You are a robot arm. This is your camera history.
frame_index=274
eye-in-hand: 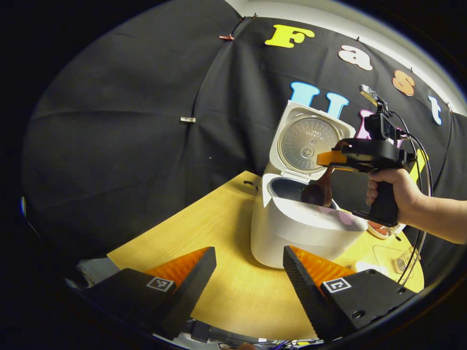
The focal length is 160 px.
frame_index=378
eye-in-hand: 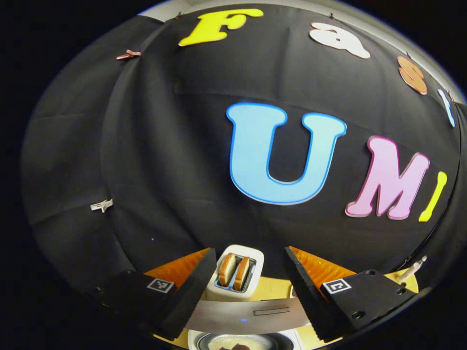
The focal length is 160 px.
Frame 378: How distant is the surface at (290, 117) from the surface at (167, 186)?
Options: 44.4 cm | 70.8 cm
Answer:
44.4 cm
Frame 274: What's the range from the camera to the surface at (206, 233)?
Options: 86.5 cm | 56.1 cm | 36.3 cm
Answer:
36.3 cm
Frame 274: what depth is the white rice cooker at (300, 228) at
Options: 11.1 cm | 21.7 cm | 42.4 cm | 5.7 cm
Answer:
21.7 cm
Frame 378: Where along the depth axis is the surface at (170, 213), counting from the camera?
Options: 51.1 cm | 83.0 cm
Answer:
51.1 cm
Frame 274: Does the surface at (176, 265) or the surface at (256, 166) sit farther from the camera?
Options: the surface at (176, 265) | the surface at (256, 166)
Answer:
the surface at (256, 166)
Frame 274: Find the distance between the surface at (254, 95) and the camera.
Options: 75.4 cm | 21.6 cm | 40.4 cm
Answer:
75.4 cm
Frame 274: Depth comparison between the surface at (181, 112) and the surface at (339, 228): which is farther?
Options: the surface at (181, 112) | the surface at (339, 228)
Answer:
the surface at (181, 112)
